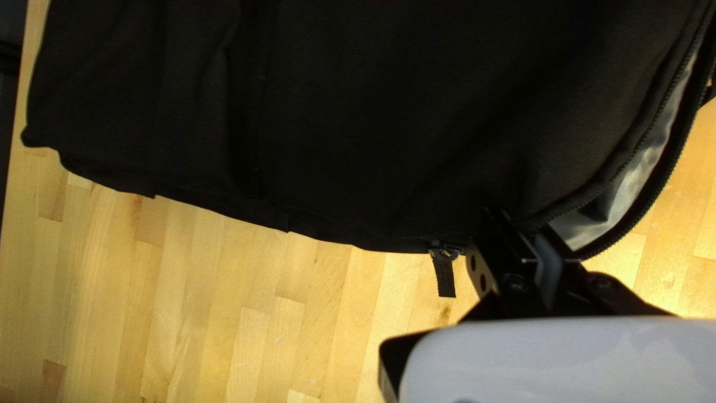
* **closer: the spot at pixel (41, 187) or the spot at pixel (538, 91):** The spot at pixel (538, 91)
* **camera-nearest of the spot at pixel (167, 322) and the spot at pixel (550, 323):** The spot at pixel (550, 323)
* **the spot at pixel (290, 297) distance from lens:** 326 mm
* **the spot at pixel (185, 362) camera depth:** 353 mm
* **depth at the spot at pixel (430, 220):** 172 mm
